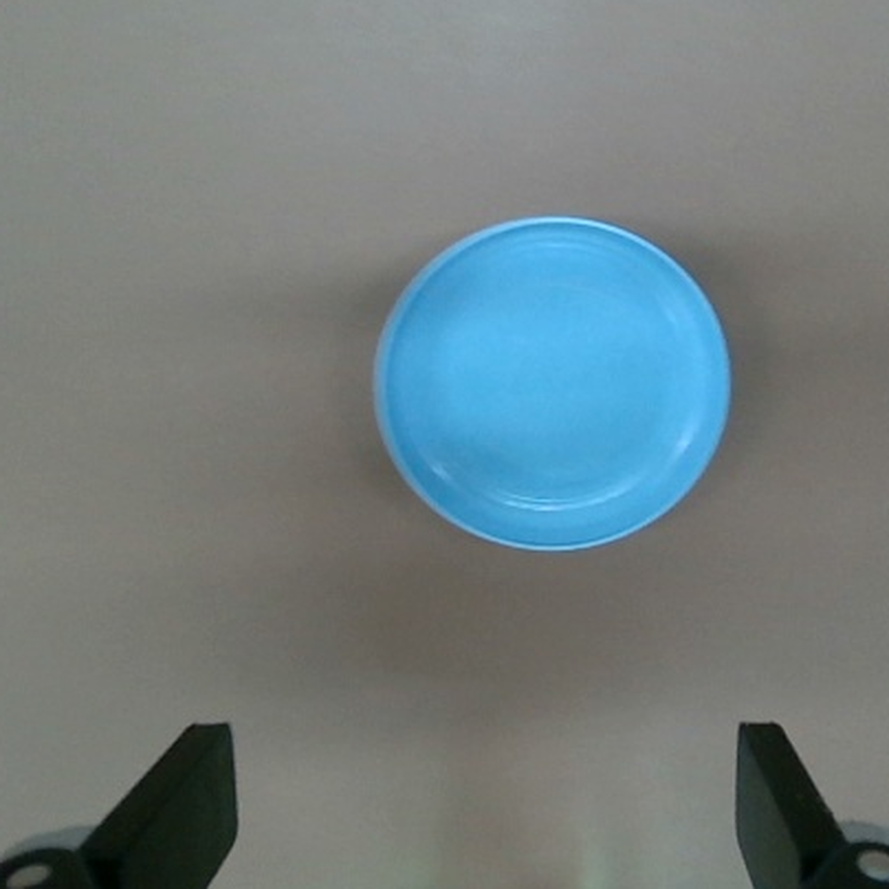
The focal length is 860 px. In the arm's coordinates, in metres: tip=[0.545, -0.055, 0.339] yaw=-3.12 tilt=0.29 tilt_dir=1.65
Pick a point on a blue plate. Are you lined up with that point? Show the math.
Blue plate: at (551, 375)
Going straight down, the gripper lands at: (509, 305)
Gap right in the image: about 0.023 m
Gap up in the image: about -0.043 m
Image right, in the arm's axes = (cos(yaw), sin(yaw)) = (cos(-3.12), sin(-3.12)) = (-1.000, -0.022)
Image up, in the arm's axes = (-sin(yaw), cos(yaw)) = (0.022, -1.000)
Move = gap right * image right + gap up * image up = 0.023 * (-1.000, -0.022) + (-0.043) * (0.022, -1.000) = (-0.024, 0.042) m
Target = tip + move = (0.545, -0.055) + (-0.024, 0.042) = (0.521, -0.013) m
Length of the move = sqrt((-0.024)^2 + 0.042^2) = 0.048 m
Lined up (within 0.02 m)? 0.048 >= 0.02, so no
